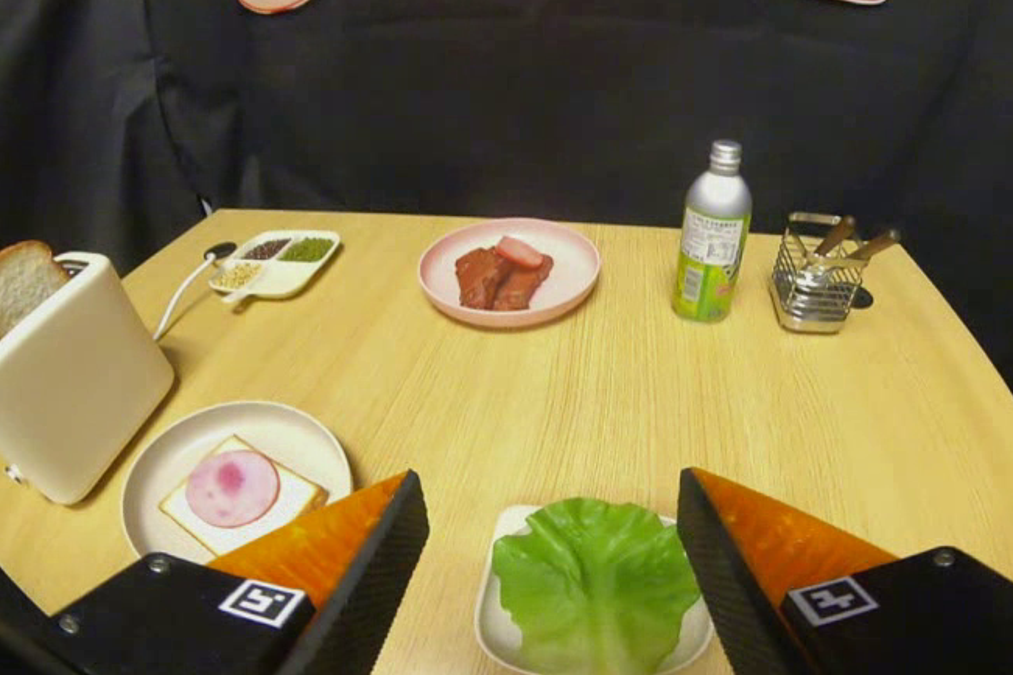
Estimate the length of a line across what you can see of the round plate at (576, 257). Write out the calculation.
True span ~ 20.6 cm
Edges: (419, 272), (598, 272)
Apparent span = 598 - 419 = 179 px
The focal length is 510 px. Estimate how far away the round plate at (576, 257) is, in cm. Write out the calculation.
Distance from the camera = focal length * true span / apparent span = 510 * 20.6 / 179 = 58.7 cm
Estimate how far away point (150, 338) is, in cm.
36.5
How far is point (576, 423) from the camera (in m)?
0.39
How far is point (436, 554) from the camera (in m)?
0.28
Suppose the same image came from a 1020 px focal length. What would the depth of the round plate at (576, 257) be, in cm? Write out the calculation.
Distance from the camera = focal length * true span / apparent span = 1020 * 20.6 / 179 = 117.4 cm
